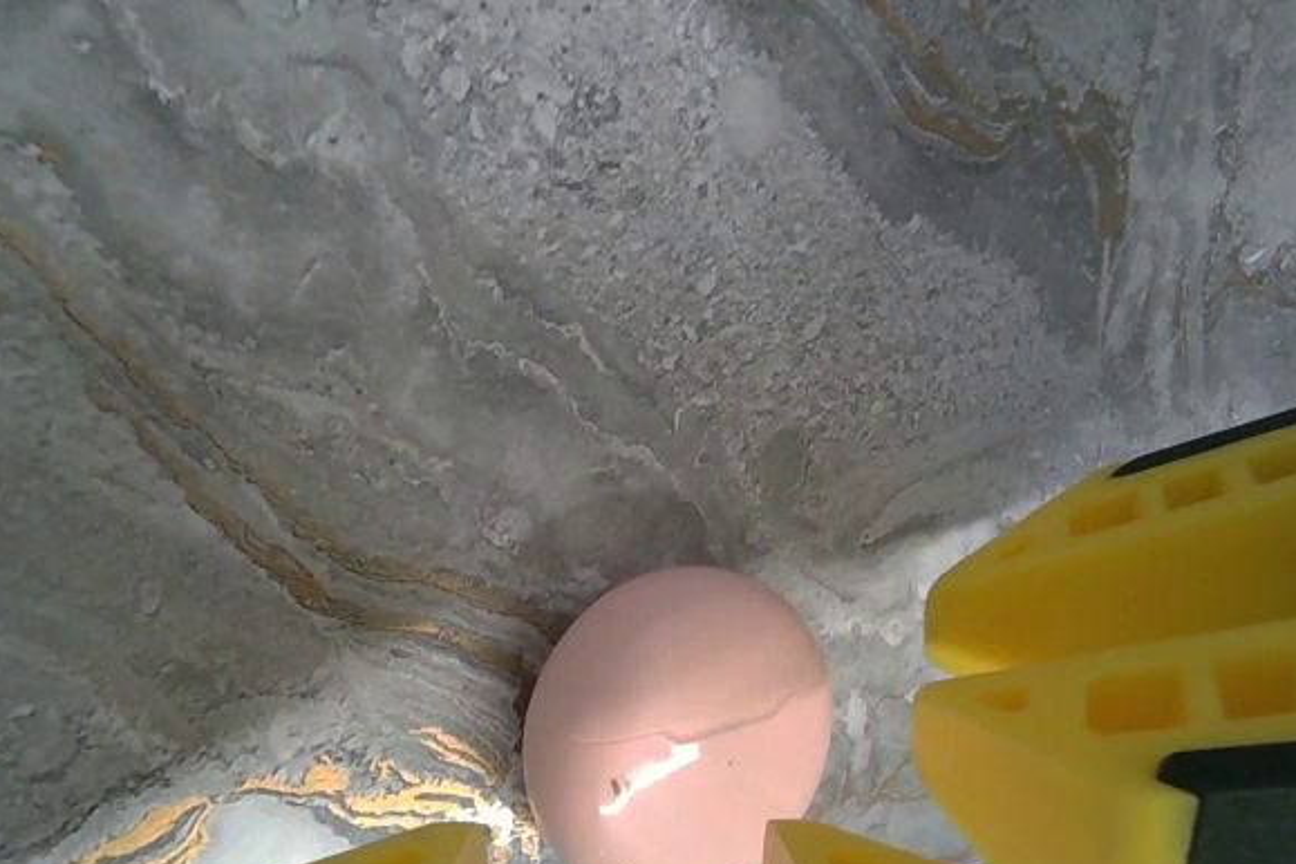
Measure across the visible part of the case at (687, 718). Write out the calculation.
Physical size ≈ 4.9 cm
Edges: (566, 863), (786, 603)
Apparent size = √((786 − 566)² + (863 − 603)²) = 341 px
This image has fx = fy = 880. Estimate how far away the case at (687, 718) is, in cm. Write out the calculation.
Depth = focal length × physical size / apparent size = 880 × 4.9 / 341 = 12.6 cm
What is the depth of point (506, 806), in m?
0.129
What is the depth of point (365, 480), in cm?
11.2
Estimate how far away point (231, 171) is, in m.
0.099
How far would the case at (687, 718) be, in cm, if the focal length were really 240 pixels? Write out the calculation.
Depth = focal length × physical size / apparent size = 240 × 4.9 / 341 = 3.4 cm
